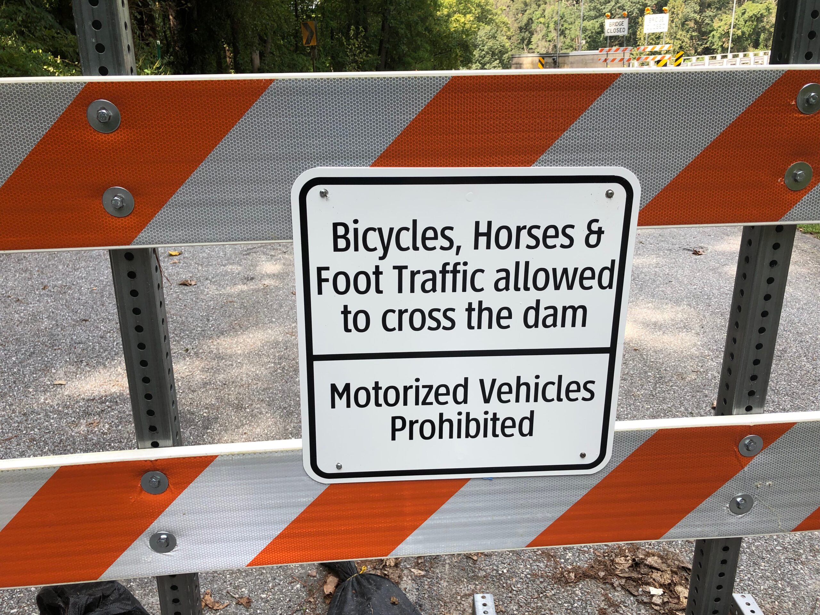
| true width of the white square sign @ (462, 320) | 0.5 m. |
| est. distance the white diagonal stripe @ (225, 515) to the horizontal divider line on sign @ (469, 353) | 0.4 m. |
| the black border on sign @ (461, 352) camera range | 1.2 m. |
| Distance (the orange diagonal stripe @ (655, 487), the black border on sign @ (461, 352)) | 0.4 m. |
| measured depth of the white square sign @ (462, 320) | 1.2 m. |
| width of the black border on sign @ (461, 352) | 0.4 m. |
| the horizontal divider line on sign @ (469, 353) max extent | 0.4 m. |
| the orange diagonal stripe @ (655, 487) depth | 1.3 m. |
